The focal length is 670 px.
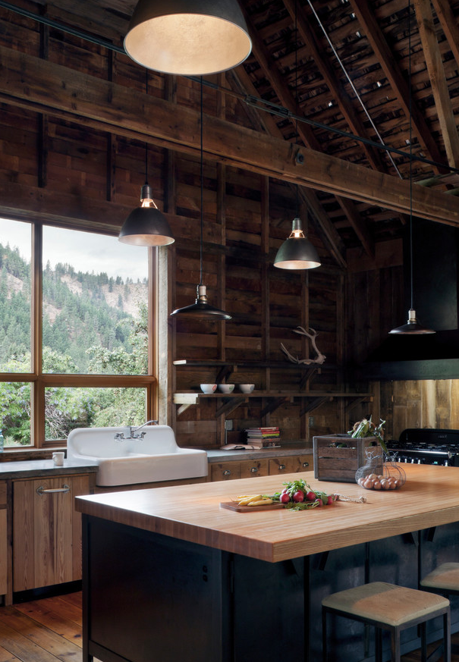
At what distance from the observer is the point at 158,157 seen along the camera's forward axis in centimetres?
582

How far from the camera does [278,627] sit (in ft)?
8.76

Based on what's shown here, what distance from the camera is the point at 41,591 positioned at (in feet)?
14.4

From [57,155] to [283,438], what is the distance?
3382mm

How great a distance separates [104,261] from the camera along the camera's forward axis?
5534mm

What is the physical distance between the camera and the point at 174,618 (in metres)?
2.67

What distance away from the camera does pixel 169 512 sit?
272 centimetres

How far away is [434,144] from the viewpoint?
20.0 feet

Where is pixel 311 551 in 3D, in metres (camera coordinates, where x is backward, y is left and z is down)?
(-2.28, -0.28, 0.77)

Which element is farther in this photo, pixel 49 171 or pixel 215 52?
pixel 49 171

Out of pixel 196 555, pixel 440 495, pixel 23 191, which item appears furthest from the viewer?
pixel 23 191

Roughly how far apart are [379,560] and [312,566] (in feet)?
1.70

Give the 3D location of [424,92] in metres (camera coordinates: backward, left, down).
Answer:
(-5.80, -1.69, -2.07)

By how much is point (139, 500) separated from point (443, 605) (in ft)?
4.52

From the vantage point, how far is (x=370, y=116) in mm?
6259

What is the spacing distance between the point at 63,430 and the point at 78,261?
134 cm

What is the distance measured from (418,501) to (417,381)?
3868mm

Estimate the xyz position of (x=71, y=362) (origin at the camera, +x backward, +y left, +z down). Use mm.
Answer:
(-5275, 1247, 247)

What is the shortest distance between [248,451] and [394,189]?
96.0 inches

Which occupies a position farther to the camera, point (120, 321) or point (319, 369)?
point (319, 369)

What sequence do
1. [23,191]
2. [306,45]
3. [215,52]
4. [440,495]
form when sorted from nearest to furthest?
[215,52]
[440,495]
[23,191]
[306,45]

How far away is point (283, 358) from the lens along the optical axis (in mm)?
6682
